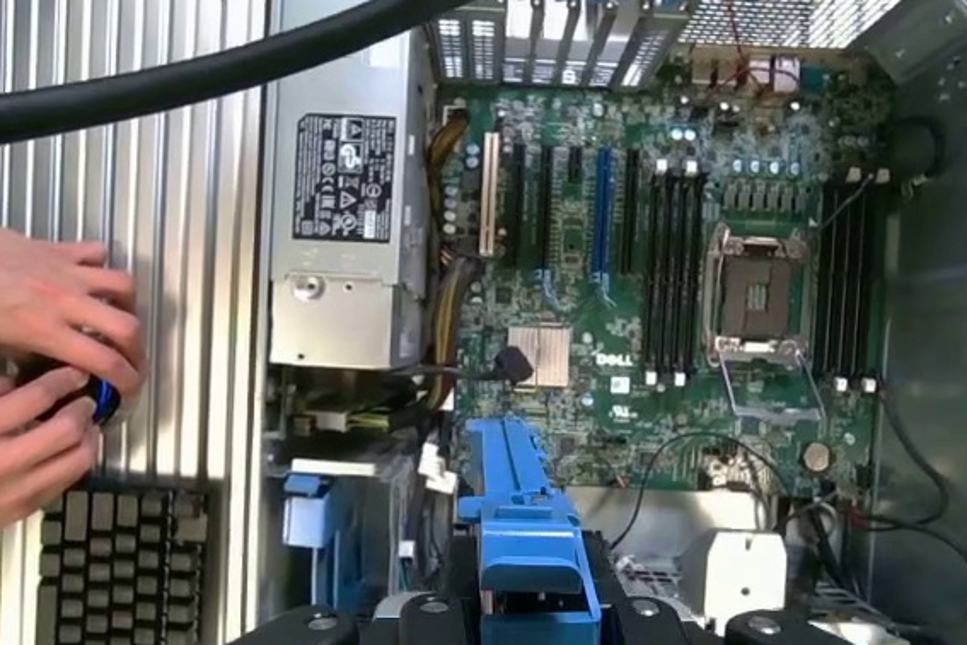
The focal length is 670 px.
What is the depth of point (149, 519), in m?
0.492
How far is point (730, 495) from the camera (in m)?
0.506
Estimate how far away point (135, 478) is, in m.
0.524
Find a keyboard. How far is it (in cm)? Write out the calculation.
Pixel: (121, 552)
Opposite edges: (38, 610), (198, 619)
Span in the image = √((198 - 38)² + (619 - 610)²) = 160 px
Real span ≈ 12.1 cm
Distance = focal length × real span / span in the image = 670 × 12.1 / 160 = 50.7 cm
